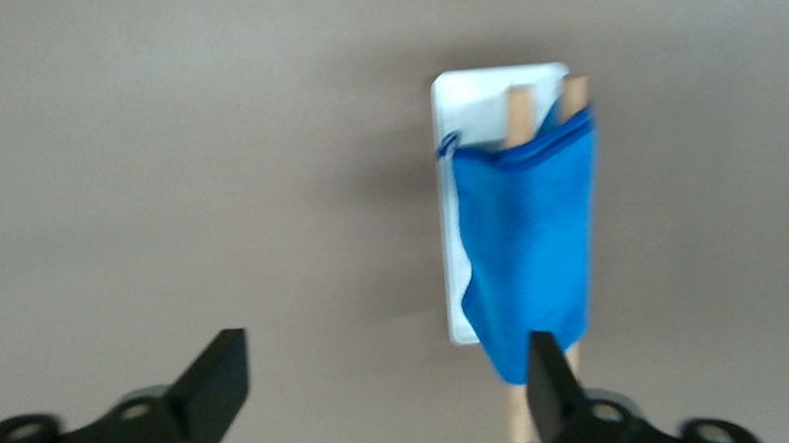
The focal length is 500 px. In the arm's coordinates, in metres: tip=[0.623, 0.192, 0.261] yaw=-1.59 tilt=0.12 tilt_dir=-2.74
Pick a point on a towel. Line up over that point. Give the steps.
Towel: at (531, 246)
Going straight down, the gripper lands at: (390, 188)
Error right in the picture ≈ 0.083 m
Error up in the picture ≈ -0.008 m
Picture right, in the arm's axes = (cos(yaw), sin(yaw)) = (cos(-1.59), sin(-1.59)) = (-0.019, -1.000)
Picture up, in the arm's axes = (-sin(yaw), cos(yaw)) = (1.000, -0.019)
Move = error right · picture right + error up · picture up = 0.083 · (-0.019, -1.000) + (-0.008) · (1.000, -0.019) = (-0.010, -0.083) m
Goal = tip + move = (0.623, 0.192) + (-0.010, -0.083) = (0.613, 0.109) m
Distance to move = √((-0.010)² + (-0.083)²) = 0.084 m
Already lined up (within 0.02 m)? 0.084 ≥ 0.02, so no
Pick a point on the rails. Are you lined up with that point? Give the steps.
Rails: at (518, 112)
Going straight down, the gripper lands at: (390, 188)
Error right in the picture ≈ 0.074 m
Error up in the picture ≈ 0.071 m
Picture right, in the arm's axes = (cos(yaw), sin(yaw)) = (cos(-1.59), sin(-1.59)) = (-0.019, -1.000)
Picture up, in the arm's axes = (-sin(yaw), cos(yaw)) = (1.000, -0.019)
Move = error right · picture right + error up · picture up = 0.074 · (-0.019, -1.000) + 0.071 · (1.000, -0.019) = (0.070, -0.075) m
Goal = tip + move = (0.623, 0.192) + (0.070, -0.075) = (0.693, 0.117) m
Distance to move = √(0.070² + (-0.075)²) = 0.103 m
Lined up (within 0.02 m)? 0.103 ≥ 0.02, so no
